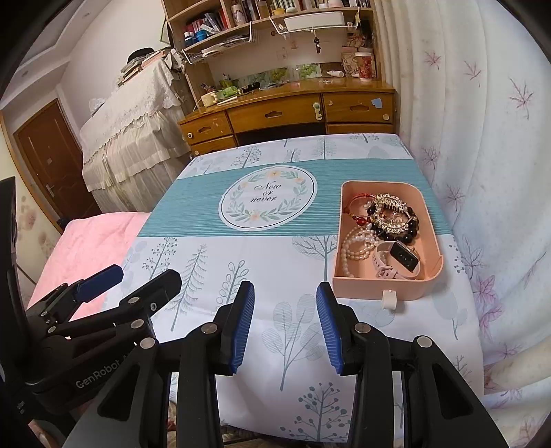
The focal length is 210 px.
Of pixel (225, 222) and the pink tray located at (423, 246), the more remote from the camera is pixel (225, 222).
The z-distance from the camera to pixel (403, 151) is 0.432 metres.
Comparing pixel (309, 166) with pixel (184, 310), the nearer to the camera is pixel (184, 310).
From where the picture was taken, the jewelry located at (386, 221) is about 0.290 metres away.
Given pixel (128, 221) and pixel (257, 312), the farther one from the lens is pixel (128, 221).
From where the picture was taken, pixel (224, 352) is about 0.069 metres away.
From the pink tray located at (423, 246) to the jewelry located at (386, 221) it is 0.069 metres.
